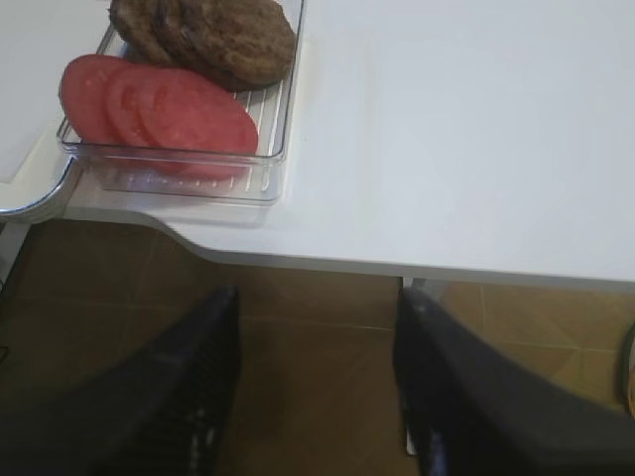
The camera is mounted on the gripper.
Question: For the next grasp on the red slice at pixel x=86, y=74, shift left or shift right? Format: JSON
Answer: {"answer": "left"}

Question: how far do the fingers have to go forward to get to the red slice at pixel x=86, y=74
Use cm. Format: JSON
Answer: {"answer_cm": 20.5}

